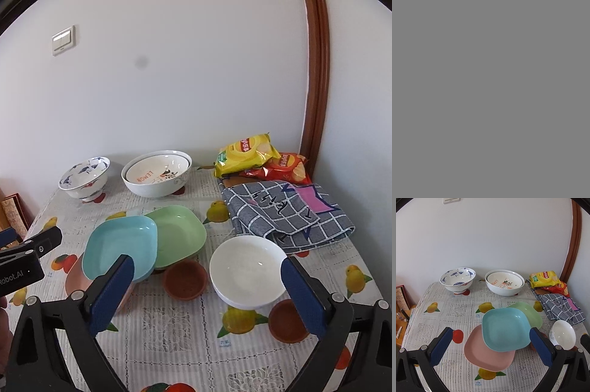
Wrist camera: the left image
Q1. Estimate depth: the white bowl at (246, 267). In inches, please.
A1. Its depth is about 11.2 inches.

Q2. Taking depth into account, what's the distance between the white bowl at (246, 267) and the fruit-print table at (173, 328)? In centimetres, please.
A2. 15.4 centimetres or so.

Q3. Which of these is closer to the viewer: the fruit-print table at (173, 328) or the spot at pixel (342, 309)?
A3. The spot at pixel (342, 309), I think.

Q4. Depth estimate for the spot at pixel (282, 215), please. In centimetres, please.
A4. Looks like 36.1 centimetres.

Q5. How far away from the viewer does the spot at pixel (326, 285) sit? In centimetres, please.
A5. Depth: 24.6 centimetres.

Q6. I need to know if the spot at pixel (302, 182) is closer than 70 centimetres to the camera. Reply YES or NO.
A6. YES

